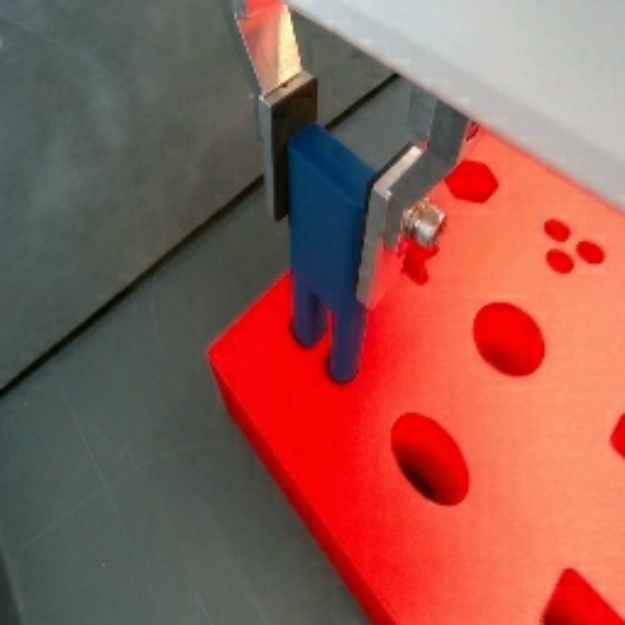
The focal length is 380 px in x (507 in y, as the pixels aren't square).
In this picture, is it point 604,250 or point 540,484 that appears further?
point 604,250

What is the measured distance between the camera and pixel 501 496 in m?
0.16

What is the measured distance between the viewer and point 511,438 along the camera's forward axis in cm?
17.4

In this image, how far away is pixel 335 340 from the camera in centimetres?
17.4

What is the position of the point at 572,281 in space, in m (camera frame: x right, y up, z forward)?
(0.149, 0.014, 0.212)

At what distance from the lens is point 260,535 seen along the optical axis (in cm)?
20.7

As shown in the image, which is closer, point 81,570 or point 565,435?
point 565,435

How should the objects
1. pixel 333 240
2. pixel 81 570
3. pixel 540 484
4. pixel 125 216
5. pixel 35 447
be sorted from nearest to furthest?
pixel 333 240
pixel 540 484
pixel 81 570
pixel 35 447
pixel 125 216

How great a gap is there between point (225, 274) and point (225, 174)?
6.9 cm

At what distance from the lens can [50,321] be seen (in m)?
0.26

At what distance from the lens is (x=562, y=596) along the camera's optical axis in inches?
6.27

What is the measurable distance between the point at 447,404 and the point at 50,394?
25.0cm

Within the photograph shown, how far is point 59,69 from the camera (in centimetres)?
26.0

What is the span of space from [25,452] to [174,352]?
0.10 meters

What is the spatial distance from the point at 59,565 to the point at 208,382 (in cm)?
10.8

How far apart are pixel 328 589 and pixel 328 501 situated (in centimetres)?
5.2

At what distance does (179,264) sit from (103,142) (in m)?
0.08

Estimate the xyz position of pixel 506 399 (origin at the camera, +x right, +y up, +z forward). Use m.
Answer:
(0.097, -0.030, 0.182)

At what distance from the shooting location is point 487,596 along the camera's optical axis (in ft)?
0.48

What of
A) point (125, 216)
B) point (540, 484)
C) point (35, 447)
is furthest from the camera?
point (125, 216)

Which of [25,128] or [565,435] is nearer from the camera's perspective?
[565,435]

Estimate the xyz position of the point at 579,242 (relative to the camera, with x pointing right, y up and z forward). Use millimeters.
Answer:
(164, 32, 226)

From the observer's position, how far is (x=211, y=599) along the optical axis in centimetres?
19.4
